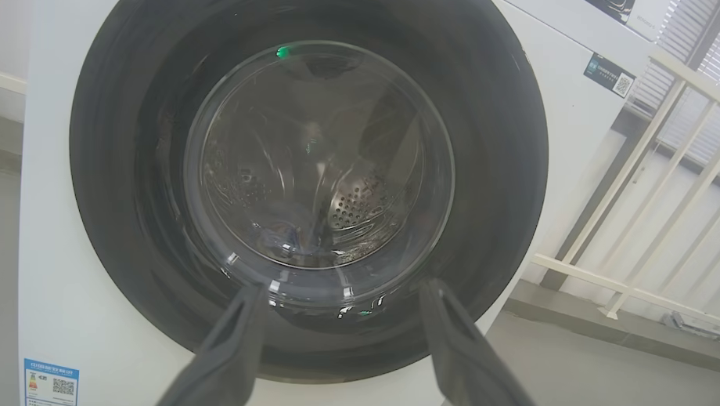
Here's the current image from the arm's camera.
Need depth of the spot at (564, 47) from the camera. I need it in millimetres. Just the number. 395
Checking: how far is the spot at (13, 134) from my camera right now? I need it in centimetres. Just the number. 92.5
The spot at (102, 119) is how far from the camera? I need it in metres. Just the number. 0.320
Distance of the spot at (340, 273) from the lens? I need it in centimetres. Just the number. 45.5
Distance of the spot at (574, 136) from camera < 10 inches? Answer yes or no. no
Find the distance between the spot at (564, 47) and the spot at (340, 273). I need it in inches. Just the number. 13.6
